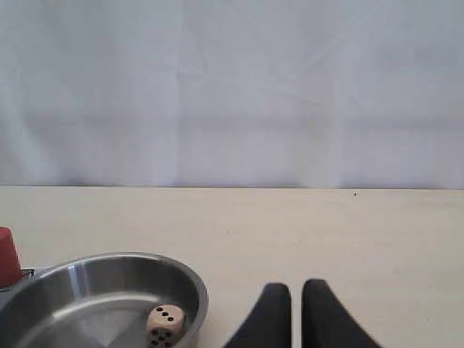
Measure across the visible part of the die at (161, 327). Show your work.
Real size ≈ 2.9 cm
Opposite edges: (147, 327), (182, 327)
Apparent size = 182 - 147 = 35 px
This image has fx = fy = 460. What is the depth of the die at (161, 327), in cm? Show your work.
Depth = focal length * real size / apparent size = 460 * 2.9 / 35 = 38.1 cm
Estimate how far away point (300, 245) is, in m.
0.577
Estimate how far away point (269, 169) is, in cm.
72.3
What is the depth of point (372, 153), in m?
0.714
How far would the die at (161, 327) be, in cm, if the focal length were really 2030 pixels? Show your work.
Depth = focal length * real size / apparent size = 2030 * 2.9 / 35 = 168.2 cm
